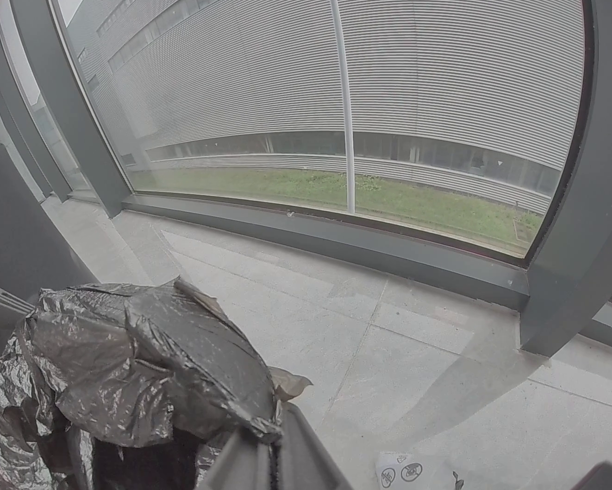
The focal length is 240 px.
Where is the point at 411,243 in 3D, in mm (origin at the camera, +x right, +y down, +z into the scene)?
(206, -6, 459)

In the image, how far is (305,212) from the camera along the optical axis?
0.580 m

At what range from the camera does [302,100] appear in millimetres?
433

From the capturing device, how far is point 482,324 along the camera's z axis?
0.357 meters

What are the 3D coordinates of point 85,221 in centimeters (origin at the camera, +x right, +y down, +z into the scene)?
(-118.9, -16.9, 99.2)

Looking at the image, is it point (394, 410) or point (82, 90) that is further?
point (82, 90)

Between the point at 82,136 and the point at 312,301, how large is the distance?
3.654 ft

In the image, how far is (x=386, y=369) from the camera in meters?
0.324

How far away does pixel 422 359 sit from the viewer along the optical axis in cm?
32.8

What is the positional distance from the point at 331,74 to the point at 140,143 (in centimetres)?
72.7

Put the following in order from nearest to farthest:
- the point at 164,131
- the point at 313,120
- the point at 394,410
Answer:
the point at 394,410, the point at 313,120, the point at 164,131

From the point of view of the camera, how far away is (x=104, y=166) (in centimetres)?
82.1

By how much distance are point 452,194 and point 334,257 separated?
0.850ft

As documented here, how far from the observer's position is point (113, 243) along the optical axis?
2.389 feet

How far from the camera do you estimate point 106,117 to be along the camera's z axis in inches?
28.00

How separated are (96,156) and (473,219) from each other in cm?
129.4

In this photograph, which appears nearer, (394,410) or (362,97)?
(394,410)

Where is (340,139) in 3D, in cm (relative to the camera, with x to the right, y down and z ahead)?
(6.9, -20.1, 45.0)

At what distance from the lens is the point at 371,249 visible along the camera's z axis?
461 millimetres

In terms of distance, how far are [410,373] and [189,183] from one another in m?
0.796

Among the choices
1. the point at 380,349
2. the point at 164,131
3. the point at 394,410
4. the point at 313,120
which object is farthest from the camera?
the point at 164,131

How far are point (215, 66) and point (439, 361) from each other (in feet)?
2.298
